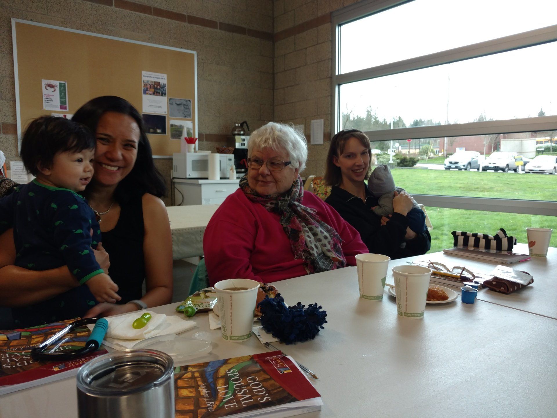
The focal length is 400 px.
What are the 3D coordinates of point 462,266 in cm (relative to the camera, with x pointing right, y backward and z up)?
(66, -143, -21)

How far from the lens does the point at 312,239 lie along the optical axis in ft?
5.44

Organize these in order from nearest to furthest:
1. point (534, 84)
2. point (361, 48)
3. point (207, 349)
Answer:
point (207, 349), point (534, 84), point (361, 48)

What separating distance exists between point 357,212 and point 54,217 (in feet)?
5.04

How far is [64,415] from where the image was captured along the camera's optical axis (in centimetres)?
60

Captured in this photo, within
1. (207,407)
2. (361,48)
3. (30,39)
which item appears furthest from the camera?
(361,48)

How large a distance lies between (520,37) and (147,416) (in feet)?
12.4

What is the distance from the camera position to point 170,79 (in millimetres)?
4625

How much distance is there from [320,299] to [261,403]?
572mm

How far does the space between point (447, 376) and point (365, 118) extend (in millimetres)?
4030

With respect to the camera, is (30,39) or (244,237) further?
(30,39)

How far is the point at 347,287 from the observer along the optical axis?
1.29m

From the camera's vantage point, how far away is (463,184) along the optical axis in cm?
366

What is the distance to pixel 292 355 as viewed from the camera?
0.83m

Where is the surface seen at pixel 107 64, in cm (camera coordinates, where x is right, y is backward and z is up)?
(-181, -421, 152)

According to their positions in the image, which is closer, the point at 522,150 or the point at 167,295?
the point at 167,295

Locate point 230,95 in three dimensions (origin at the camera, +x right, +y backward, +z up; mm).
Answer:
(-615, -5141, 1459)

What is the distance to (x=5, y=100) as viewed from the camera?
371 centimetres

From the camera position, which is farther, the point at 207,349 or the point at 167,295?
the point at 167,295

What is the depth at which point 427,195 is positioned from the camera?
394cm

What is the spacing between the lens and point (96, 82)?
4168 millimetres

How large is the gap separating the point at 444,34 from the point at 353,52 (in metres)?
1.06

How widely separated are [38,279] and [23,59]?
137 inches
